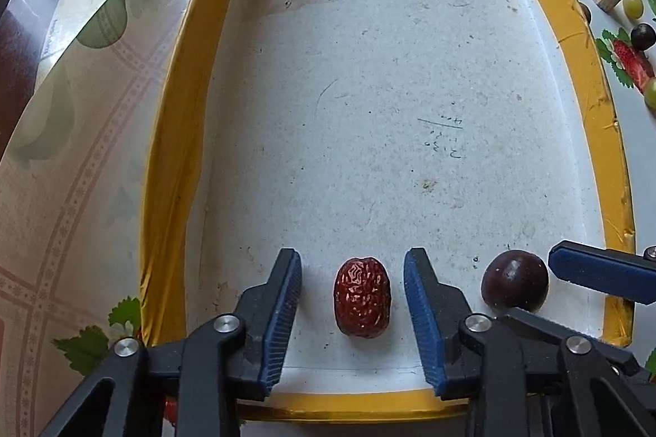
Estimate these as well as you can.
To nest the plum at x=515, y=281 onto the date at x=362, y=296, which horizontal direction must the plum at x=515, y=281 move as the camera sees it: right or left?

Left.

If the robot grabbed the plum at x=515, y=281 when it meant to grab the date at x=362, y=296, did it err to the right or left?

Right.

